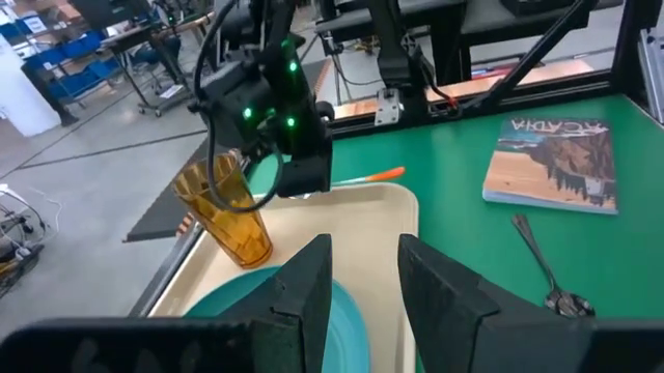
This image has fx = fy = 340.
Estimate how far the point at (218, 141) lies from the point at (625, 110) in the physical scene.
0.65 m

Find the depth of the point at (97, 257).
2.31 m

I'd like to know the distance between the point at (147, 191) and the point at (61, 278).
0.89 m

